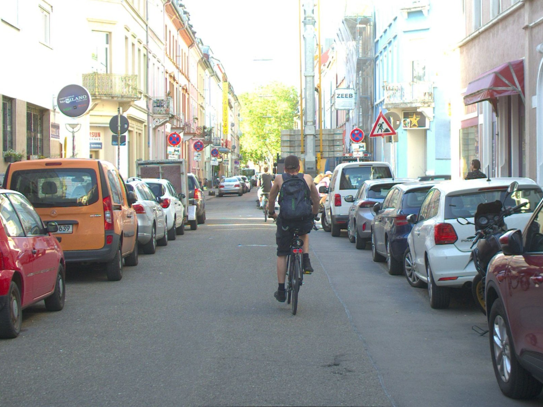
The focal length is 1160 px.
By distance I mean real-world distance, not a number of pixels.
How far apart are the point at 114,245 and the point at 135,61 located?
35.0 metres

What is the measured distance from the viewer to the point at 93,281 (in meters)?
17.4

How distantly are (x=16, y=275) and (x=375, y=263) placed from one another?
10.3 m

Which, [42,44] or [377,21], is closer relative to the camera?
[42,44]

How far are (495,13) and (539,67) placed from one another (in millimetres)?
5878

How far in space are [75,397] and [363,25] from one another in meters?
57.5

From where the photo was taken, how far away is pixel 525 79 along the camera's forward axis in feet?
81.6

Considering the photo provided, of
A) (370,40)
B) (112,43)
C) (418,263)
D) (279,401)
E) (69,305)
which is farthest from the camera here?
(370,40)

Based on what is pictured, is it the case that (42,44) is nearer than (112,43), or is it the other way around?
(42,44)

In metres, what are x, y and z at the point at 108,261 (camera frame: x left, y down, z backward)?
(2.32, 0.82, -16.58)

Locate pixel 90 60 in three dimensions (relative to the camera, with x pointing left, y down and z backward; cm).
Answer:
(758, -594, -4874)

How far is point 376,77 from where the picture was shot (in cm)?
6107

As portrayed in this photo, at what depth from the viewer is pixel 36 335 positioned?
11.6 metres

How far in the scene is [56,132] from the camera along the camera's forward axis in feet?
110

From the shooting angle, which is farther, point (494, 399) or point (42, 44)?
point (42, 44)

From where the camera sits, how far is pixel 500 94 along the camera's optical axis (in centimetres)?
2495

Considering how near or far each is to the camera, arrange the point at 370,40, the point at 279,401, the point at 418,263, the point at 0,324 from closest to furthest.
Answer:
1. the point at 279,401
2. the point at 0,324
3. the point at 418,263
4. the point at 370,40

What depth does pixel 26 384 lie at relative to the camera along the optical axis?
8.77 meters

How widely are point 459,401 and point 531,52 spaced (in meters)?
18.7

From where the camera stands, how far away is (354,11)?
6047 cm

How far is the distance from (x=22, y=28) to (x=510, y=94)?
12.1m

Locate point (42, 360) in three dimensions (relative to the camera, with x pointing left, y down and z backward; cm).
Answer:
(197, 133, -1001)

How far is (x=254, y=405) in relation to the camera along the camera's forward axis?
7.92 metres
